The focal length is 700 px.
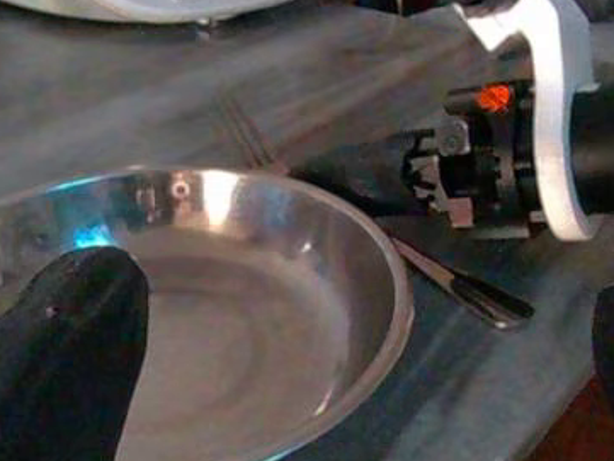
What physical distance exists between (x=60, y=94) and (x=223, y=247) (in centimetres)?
22.8

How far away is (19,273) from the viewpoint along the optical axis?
9.42 inches

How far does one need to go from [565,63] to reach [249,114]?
22.3 centimetres

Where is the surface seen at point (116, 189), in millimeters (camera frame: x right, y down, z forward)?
(-72, -15, 265)

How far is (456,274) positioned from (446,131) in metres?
0.06

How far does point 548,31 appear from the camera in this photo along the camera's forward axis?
22.1 cm

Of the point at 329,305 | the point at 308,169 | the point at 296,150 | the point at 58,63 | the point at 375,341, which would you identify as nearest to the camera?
the point at 375,341

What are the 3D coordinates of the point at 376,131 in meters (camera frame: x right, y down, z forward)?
(0.039, -0.055, 0.389)

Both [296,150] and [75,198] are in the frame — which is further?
[296,150]

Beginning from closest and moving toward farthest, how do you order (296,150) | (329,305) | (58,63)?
(329,305)
(296,150)
(58,63)

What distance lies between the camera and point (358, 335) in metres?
0.22

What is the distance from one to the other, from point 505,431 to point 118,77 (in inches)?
14.17

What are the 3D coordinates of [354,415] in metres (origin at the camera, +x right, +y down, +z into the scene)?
(0.014, 0.054, 0.202)

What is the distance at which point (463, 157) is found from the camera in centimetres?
23.7

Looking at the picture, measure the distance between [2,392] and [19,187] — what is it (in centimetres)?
28.2

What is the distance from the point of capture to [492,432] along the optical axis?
19.8 cm

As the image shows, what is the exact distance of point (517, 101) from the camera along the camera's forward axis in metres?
0.23

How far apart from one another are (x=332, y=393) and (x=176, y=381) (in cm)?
4.9

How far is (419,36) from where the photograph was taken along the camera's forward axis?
0.56 m

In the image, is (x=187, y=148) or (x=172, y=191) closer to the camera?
(x=172, y=191)

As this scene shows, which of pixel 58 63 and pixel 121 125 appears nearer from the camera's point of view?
pixel 121 125

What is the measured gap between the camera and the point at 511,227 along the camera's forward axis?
0.24m

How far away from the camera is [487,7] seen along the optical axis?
0.23 meters
